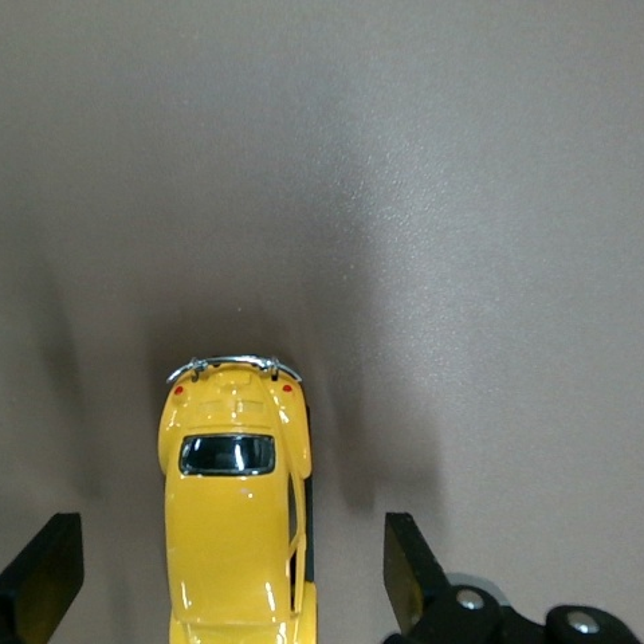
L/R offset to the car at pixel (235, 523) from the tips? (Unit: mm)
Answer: Right by 2 mm
